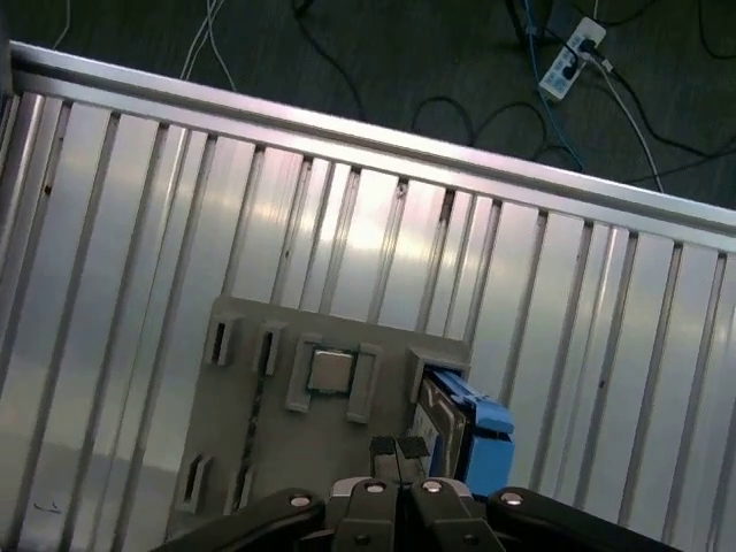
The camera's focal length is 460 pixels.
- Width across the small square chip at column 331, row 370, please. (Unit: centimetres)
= 3.1
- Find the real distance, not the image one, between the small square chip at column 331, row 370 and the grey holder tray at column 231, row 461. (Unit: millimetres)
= 107
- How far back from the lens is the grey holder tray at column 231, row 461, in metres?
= 0.355
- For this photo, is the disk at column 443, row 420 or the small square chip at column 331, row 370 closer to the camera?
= disk
